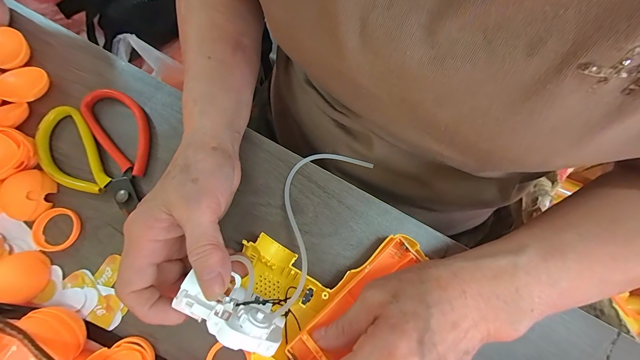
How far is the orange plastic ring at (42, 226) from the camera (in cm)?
23.3
